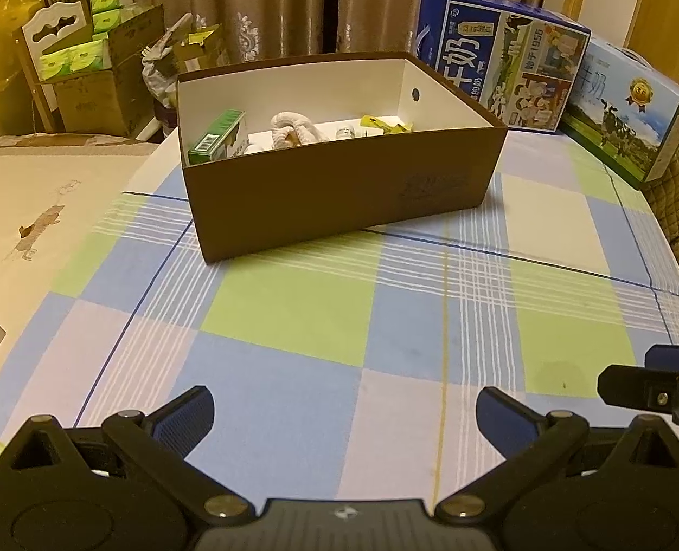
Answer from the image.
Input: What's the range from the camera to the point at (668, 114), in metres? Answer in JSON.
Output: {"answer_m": 0.457}
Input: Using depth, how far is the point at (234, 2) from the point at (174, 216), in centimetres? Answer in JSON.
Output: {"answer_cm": 153.3}
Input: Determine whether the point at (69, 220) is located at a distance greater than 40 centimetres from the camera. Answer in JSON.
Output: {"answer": true}
